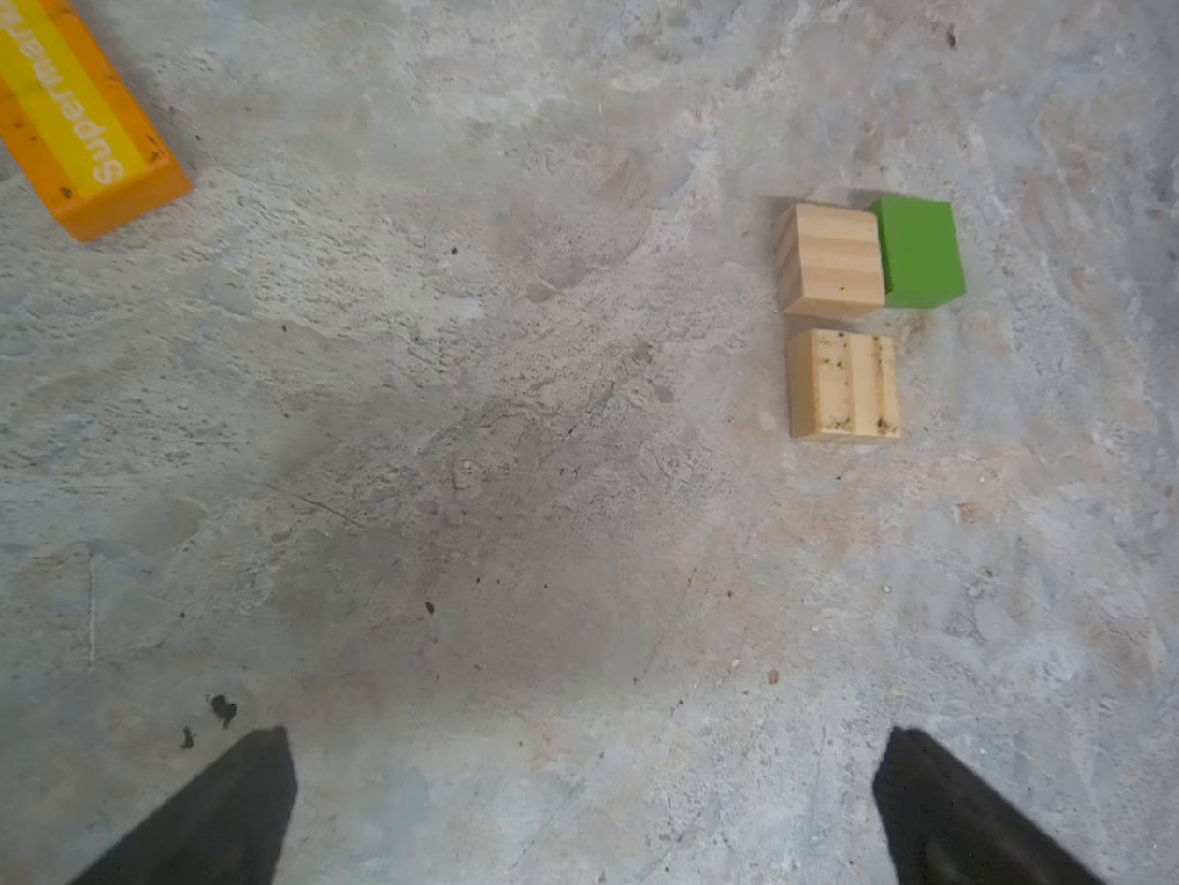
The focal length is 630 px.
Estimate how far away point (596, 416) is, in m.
0.183
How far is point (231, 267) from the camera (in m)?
0.165
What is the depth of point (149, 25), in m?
0.171
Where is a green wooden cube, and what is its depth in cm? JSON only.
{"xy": [921, 252], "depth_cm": 20.6}
